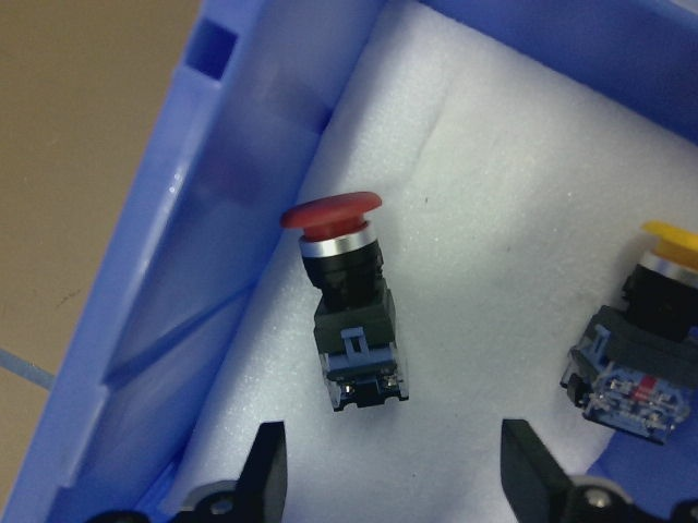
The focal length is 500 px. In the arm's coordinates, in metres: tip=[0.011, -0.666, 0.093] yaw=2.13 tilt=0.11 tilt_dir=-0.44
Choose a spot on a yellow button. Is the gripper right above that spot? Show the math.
Yellow button: at (648, 337)
Where the gripper would land: (392, 402)
Gap right in the picture ≈ 0.093 m
Gap up in the picture ≈ 0.026 m
Picture right, in the arm's axes = (cos(yaw), sin(yaw)) = (cos(2.13), sin(2.13)) = (-0.531, 0.848)
Picture up, in the arm's axes = (-sin(yaw), cos(yaw)) = (-0.848, -0.531)
Move = gap right × picture right + gap up × picture up = 0.093 × (-0.531, 0.848) + 0.026 × (-0.848, -0.531) = (-0.071, 0.065) m
Target = tip + move = (0.011, -0.666) + (-0.071, 0.065) = (-0.060, -0.601) m
Distance to move = √((-0.071)² + 0.065²) = 0.096 m
Lined up (within 0.02 m)? 0.096 ≥ 0.02, so no
